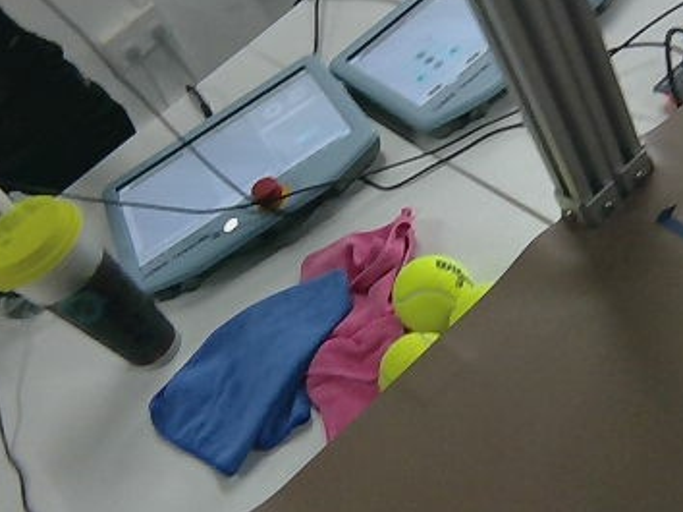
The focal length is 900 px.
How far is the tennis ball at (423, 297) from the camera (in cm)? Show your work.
Real span ≈ 6.5 cm
Opposite edges: (407, 327), (447, 257)
Span in pixels = √((447 - 407)² + (327 - 257)²) = 81 px
Distance from the camera = focal length × real span / span in pixels = 900 × 6.5 / 81 = 72.2 cm
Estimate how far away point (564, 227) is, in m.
0.651
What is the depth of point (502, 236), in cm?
81.3
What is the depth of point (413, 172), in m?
0.927
